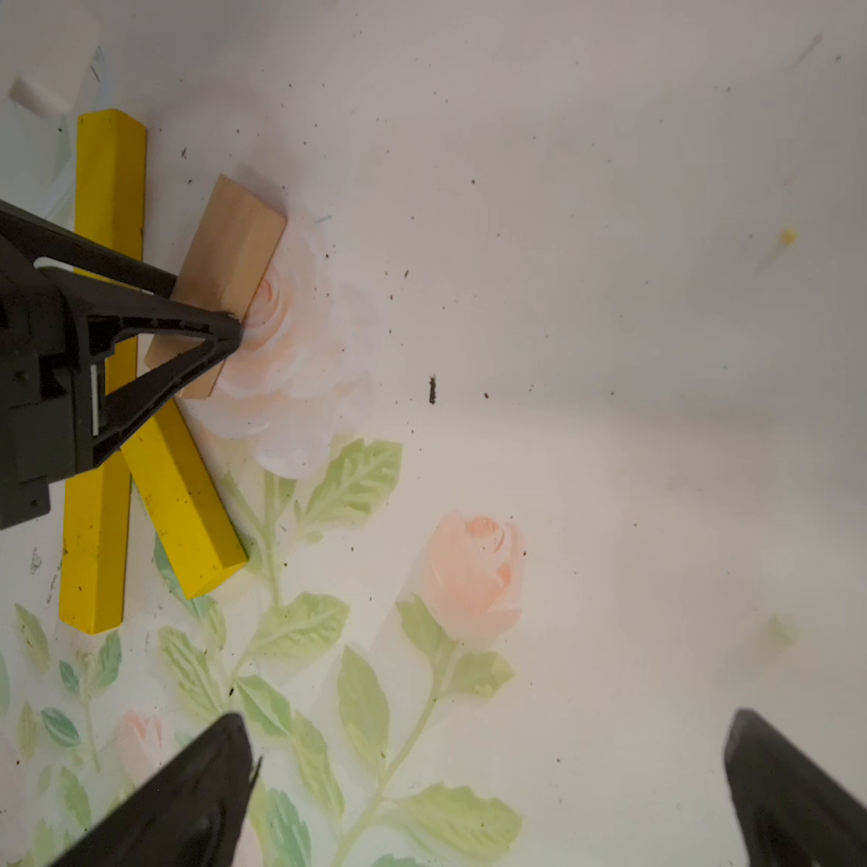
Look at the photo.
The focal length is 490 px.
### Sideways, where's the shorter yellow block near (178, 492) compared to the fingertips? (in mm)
Looks like 147 millimeters left.

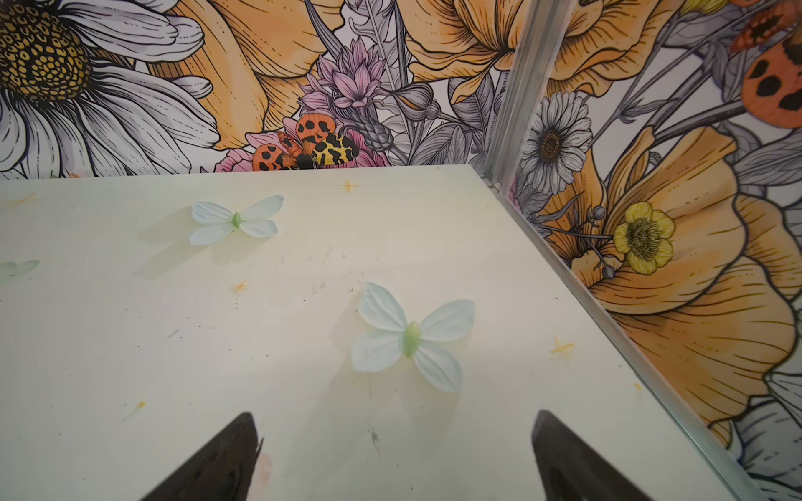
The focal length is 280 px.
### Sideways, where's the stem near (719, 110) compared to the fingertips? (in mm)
Looks like 245 millimeters right.

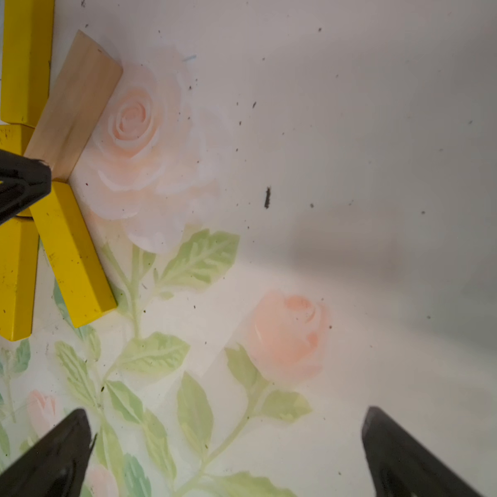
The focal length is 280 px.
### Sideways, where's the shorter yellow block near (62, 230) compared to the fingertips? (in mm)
Looks like 112 millimeters left.

